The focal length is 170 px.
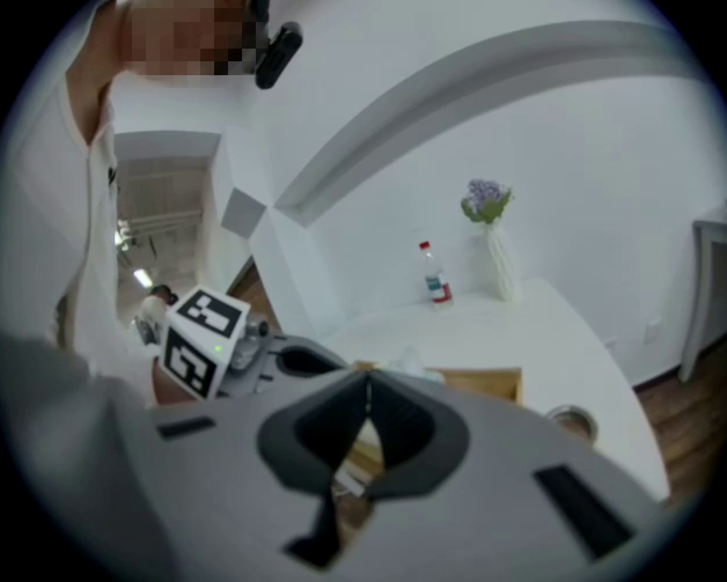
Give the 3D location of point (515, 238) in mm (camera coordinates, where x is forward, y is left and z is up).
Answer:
(443, -491, 167)

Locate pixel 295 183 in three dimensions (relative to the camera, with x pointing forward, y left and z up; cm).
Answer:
(71.2, 31.9, 50.3)

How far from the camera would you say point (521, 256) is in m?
0.447

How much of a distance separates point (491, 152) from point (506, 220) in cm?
23.0

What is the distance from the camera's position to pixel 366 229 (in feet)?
2.436

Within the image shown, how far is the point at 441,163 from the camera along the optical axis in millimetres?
492

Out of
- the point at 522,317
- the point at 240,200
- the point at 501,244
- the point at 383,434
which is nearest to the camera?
the point at 383,434

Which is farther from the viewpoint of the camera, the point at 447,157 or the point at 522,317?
the point at 447,157

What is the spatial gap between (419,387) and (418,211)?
25.40 inches

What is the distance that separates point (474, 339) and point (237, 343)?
0.399 meters

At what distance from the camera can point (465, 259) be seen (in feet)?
1.834

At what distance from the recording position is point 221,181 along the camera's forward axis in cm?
77.4

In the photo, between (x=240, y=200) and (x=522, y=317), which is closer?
(x=522, y=317)

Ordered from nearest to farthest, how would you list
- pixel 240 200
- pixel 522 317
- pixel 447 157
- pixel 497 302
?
pixel 522 317, pixel 497 302, pixel 447 157, pixel 240 200

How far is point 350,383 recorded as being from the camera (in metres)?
0.090

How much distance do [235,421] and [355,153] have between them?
0.878m

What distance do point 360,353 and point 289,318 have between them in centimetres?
66.8

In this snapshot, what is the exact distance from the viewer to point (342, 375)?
9.8 centimetres

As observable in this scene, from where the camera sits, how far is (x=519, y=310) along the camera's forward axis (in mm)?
327

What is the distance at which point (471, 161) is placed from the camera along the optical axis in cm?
43.7

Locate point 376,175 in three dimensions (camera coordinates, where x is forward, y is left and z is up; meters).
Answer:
(0.632, -0.053, 0.472)

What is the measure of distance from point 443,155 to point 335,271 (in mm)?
720

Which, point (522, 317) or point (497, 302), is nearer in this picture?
point (522, 317)
